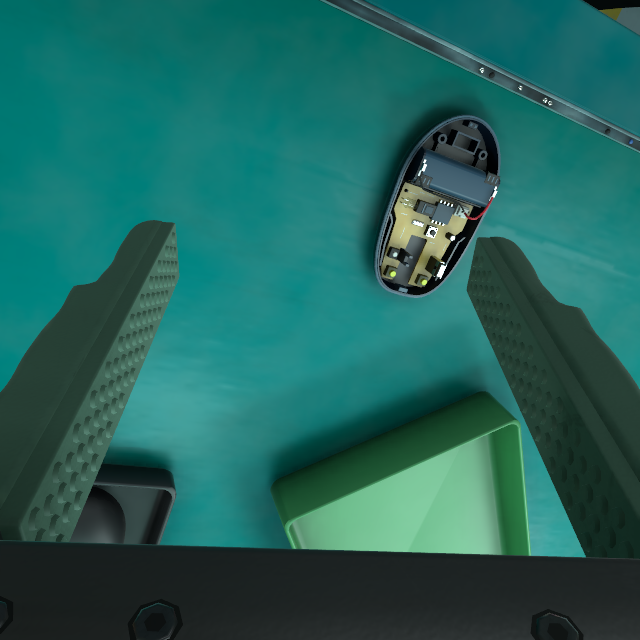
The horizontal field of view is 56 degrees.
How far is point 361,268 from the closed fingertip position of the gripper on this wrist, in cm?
19.1

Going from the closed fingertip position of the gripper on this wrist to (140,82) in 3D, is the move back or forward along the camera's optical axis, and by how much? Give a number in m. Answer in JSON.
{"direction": "forward", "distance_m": 0.108}

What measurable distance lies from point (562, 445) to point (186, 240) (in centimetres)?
24.5

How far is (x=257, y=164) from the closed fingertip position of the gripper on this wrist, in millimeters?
159

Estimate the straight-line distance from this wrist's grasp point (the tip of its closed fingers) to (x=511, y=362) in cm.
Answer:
6.0

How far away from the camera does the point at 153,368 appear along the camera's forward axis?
1.120 ft

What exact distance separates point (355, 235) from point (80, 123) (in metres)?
0.15

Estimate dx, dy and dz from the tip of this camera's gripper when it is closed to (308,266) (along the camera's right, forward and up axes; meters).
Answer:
(-0.008, 0.177, 0.013)

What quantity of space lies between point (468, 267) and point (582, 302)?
0.10 meters

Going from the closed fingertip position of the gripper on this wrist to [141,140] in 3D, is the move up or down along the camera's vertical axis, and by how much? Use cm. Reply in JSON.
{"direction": "up", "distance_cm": 6.8}

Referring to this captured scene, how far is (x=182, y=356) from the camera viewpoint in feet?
1.13

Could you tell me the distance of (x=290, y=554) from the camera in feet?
0.20

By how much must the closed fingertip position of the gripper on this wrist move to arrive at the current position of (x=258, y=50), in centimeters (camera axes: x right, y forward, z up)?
(-3.1, 11.8, 11.0)

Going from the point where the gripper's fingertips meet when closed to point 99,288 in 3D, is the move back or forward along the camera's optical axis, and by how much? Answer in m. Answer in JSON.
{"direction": "back", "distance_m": 0.041}

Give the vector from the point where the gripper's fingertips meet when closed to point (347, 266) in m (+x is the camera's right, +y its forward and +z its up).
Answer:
(0.015, 0.186, 0.014)

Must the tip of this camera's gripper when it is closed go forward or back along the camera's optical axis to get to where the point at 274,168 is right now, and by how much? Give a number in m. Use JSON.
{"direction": "forward", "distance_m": 0.146}

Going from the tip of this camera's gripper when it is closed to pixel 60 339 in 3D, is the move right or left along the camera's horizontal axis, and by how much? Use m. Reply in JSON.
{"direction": "left", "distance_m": 0.049}

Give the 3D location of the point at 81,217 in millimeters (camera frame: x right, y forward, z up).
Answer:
(-116, 293, 50)

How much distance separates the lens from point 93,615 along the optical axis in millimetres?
55

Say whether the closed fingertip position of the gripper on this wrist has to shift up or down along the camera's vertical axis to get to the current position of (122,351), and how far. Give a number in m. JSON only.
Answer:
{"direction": "down", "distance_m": 0.024}
